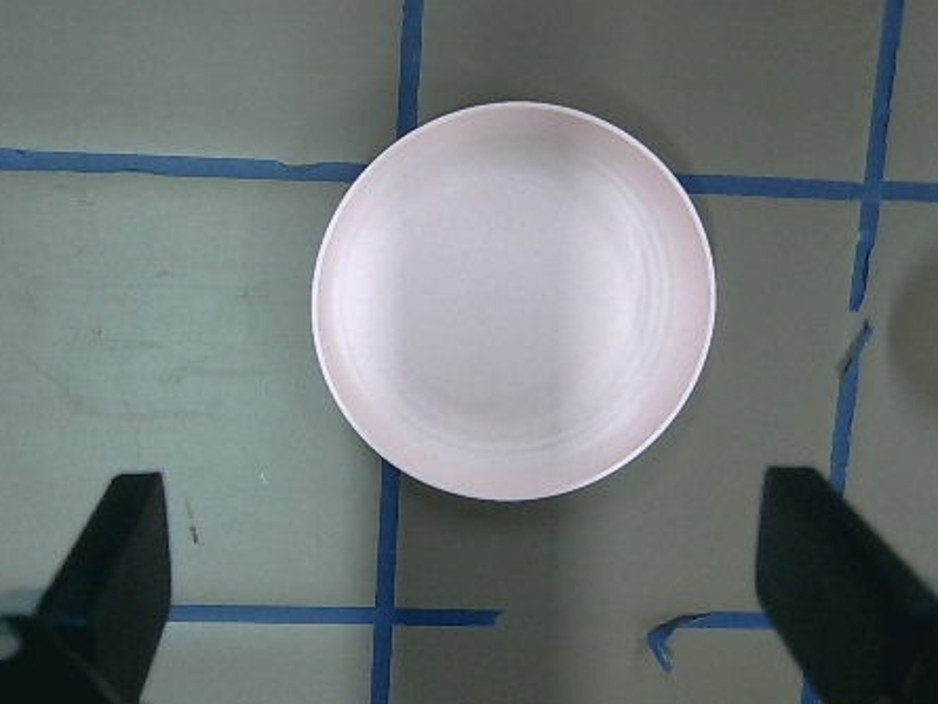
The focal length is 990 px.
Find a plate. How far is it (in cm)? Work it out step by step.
Pixel: (515, 272)
Opposite edges: (313, 301), (713, 301)
Span in the image = 713 - 313 = 400 px
True span ~ 19.6 cm
Distance from the camera = focal length * true span / span in the image = 990 * 19.6 / 400 = 48.5 cm
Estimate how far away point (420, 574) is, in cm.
52.7
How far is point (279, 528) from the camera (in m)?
0.519
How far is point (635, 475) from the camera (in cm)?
52.3
